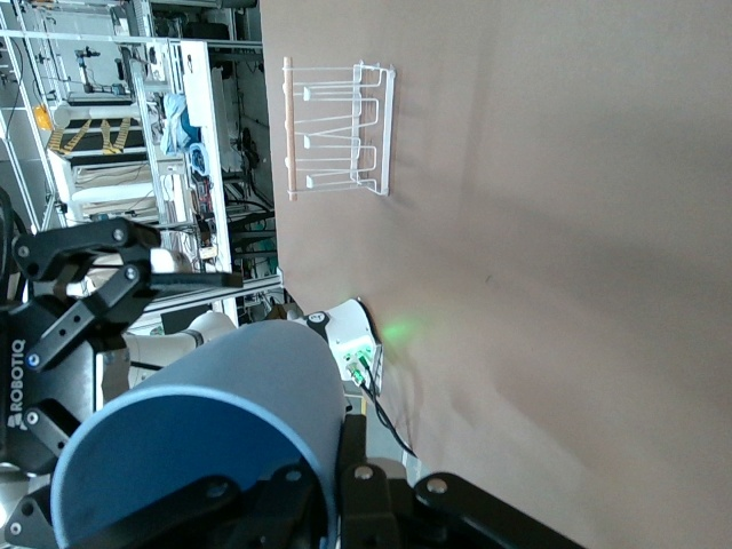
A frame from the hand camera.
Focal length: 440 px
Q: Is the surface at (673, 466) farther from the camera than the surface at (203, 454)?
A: Yes
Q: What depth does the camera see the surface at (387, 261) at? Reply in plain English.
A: Close to 96.7 centimetres.
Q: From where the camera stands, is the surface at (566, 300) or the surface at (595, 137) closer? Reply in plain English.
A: The surface at (595, 137), by the look of it.
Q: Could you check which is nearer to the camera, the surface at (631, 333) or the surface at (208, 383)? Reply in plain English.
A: The surface at (208, 383) is closer to the camera.
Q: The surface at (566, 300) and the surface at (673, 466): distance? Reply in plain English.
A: Roughly 21.1 centimetres in a straight line.
